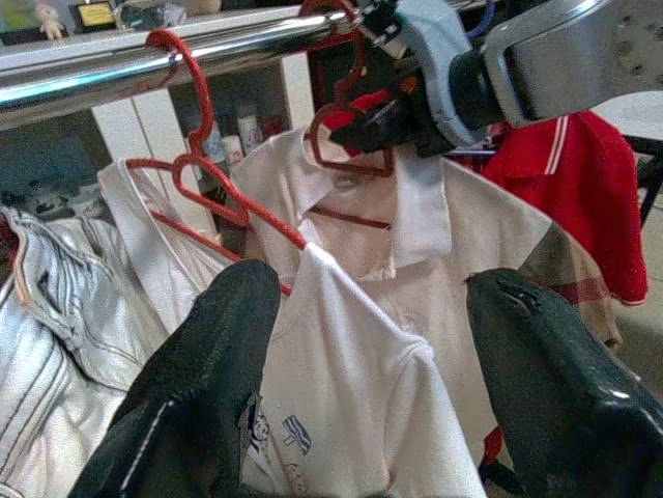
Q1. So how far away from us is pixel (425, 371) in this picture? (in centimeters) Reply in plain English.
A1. In camera coordinates, pixel (425, 371) has a depth of 21.4 cm.

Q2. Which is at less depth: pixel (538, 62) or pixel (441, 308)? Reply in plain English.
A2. Of pixel (538, 62) and pixel (441, 308), the one in front from the camera's view is pixel (538, 62).

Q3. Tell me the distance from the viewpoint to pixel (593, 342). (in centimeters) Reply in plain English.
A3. Measured from the camera, pixel (593, 342) is 6.6 cm away.

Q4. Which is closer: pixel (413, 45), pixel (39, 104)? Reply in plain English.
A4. Comparing pixel (413, 45) with pixel (39, 104), the nearer to the camera is pixel (39, 104).

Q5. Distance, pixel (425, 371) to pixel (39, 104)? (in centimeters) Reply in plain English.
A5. Pixel (425, 371) and pixel (39, 104) sit about 23.2 cm from each other.

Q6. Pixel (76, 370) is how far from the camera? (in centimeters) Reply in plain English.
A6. Measured from the camera, pixel (76, 370) is 20.8 cm away.

